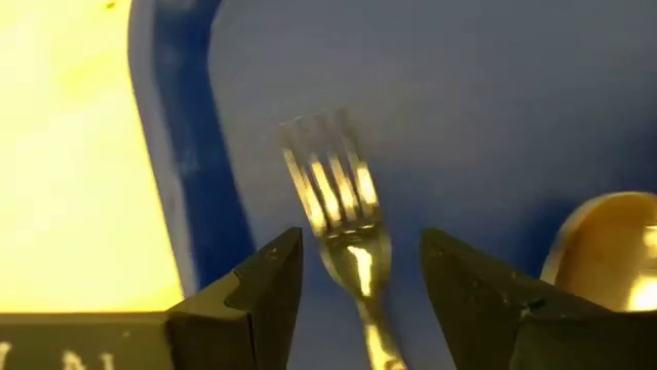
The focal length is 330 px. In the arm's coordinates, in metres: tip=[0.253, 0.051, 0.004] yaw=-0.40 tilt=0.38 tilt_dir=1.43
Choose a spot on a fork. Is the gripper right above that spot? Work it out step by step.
Fork: pixel (339, 220)
Going straight down, the gripper lands at: (362, 240)
Error right in the image: about -0.008 m
Error up in the image: about 0.007 m
Image right, in the arm's axes = (cos(yaw), sin(yaw)) = (cos(-0.40), sin(-0.40)) = (0.921, -0.389)
Image up, in the arm's axes = (-sin(yaw), cos(yaw)) = (0.389, 0.921)
Move = error right * image right + error up * image up = -0.008 * (0.921, -0.389) + 0.007 * (0.389, 0.921) = (-0.005, 0.010) m
New position = tip + move = (0.253, 0.051) + (-0.005, 0.010) = (0.248, 0.061) m
Distance to move = sqrt((-0.005)^2 + 0.010^2) = 0.011 m
Lined up (within 0.02 m)? 0.011 < 0.02, so yes
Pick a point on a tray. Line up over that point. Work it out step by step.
Tray: pixel (180, 154)
Going straight down, the gripper lands at: (362, 240)
Error right in the image: about -0.066 m
Error up in the image: about 0.032 m
Image right, in the arm's axes = (cos(yaw), sin(yaw)) = (cos(-0.40), sin(-0.40)) = (0.921, -0.389)
Image up, in the arm's axes = (-sin(yaw), cos(yaw)) = (0.389, 0.921)
Move = error right * image right + error up * image up = -0.066 * (0.921, -0.389) + 0.032 * (0.389, 0.921) = (-0.048, 0.055) m
New position = tip + move = (0.253, 0.051) + (-0.048, 0.055) = (0.205, 0.106) m
Distance to move = sqrt((-0.048)^2 + 0.055^2) = 0.073 m
Lined up before the move (within 0.02 m)? 0.073 >= 0.02, so no
